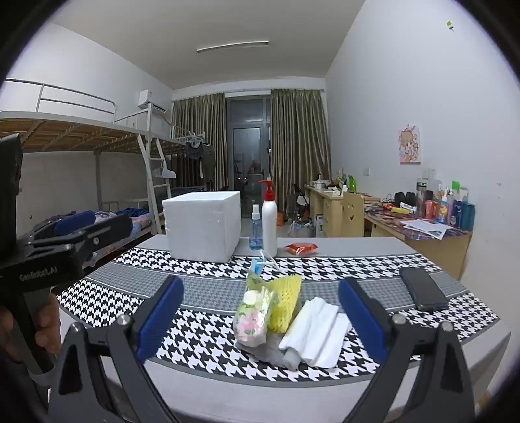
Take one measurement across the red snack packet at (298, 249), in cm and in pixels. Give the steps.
Actual size ~ 7.9 cm
Opposite edges: (287, 249), (316, 249)
Apparent size = 316 - 287 = 29 px
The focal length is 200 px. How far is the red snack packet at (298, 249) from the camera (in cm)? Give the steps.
Distance from the camera = focal length * actual size / apparent size = 200 * 7.9 / 29 = 54.5 cm
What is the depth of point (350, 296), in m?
0.094
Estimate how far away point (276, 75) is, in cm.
339.6
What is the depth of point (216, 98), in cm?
359.1
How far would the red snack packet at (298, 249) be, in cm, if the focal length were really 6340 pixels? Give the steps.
Distance from the camera = focal length * actual size / apparent size = 6340 * 7.9 / 29 = 1727.1 cm
